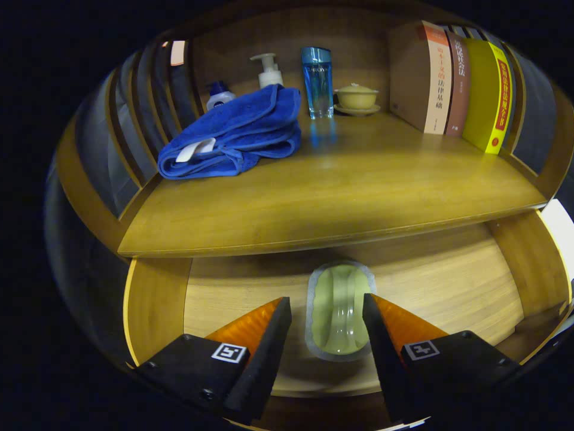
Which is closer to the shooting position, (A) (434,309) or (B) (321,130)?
(A) (434,309)

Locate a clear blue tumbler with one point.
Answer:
(317,82)

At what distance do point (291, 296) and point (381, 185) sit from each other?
179 mm

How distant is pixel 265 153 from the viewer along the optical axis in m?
0.200

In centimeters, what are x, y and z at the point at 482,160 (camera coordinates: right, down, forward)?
(25.6, -9.3, 15.2)

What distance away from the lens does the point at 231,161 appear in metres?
0.197

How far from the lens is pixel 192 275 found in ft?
0.896

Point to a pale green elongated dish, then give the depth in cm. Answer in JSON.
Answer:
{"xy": [338, 308], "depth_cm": 16.1}

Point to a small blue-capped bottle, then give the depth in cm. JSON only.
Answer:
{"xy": [218, 96], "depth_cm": 30.1}

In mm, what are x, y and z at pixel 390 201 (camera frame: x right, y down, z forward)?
(77, -13, 132)

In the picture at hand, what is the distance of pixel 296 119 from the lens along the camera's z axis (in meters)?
0.208

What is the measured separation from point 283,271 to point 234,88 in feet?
1.373

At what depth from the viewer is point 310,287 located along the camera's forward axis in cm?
20.7

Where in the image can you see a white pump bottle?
(268,70)

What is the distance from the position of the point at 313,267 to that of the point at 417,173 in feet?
0.584

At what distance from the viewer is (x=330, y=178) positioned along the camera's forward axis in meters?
0.168

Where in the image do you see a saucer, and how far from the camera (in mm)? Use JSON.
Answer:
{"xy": [357, 112], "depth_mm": 293}

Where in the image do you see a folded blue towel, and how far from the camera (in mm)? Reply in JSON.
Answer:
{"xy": [235, 134], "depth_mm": 186}

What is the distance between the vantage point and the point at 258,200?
164mm

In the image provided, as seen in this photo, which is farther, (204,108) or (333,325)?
(204,108)

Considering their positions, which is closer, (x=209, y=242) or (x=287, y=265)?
(x=209, y=242)

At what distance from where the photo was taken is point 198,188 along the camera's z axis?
0.666 ft

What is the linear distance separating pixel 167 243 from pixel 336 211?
15.0 cm
